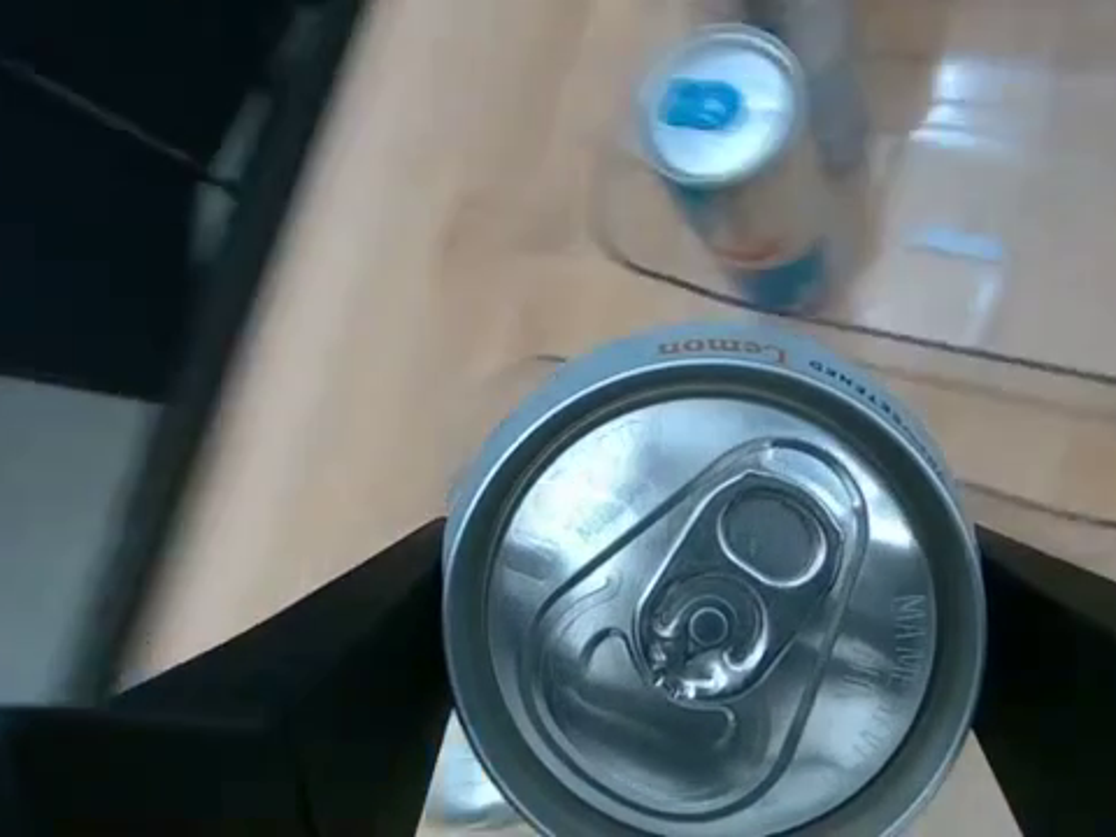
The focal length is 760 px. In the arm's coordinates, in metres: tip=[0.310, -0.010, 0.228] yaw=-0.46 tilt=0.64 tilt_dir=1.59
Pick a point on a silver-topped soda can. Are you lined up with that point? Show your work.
Silver-topped soda can: pixel (714, 617)
Going straight down, the gripper lands at: (706, 558)
Error right in the picture ≈ 0.007 m
Error up in the picture ≈ -0.008 m
Picture right, in the arm's axes = (cos(yaw), sin(yaw)) = (cos(-0.46), sin(-0.46)) = (0.896, -0.444)
Picture up, in the arm's axes = (-sin(yaw), cos(yaw)) = (0.444, 0.896)
Move = error right * picture right + error up * picture up = 0.007 * (0.896, -0.444) + (-0.008) * (0.444, 0.896) = (0.003, -0.010) m
Goal = tip + move = (0.310, -0.010) + (0.003, -0.010) = (0.313, -0.020) m
Length of the move = sqrt(0.003^2 + (-0.010)^2) = 0.010 m
Lined up (within 0.02 m)? 0.010 < 0.02, so yes
